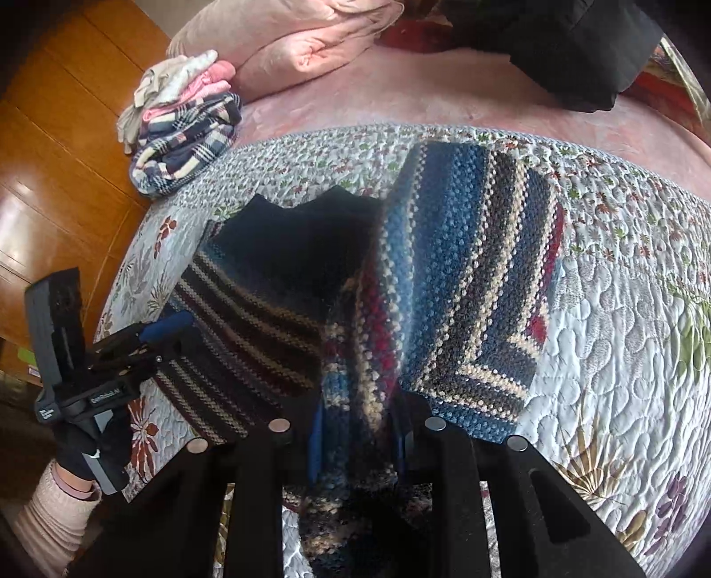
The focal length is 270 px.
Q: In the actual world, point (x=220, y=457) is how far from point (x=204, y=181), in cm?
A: 58 centimeters
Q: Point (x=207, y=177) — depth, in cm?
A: 47 centimeters
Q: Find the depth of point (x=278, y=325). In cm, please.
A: 22 centimeters
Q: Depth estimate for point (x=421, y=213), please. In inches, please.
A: 5 inches
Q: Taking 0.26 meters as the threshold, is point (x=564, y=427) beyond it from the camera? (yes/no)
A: no
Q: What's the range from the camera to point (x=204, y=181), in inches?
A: 19 inches
